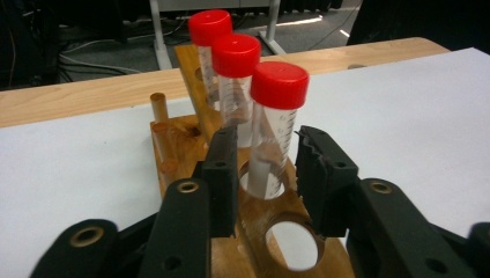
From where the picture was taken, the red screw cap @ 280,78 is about seven centimetres away.
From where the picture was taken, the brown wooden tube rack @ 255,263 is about nine centimetres away.
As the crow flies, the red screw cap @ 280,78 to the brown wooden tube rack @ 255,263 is seven centimetres.
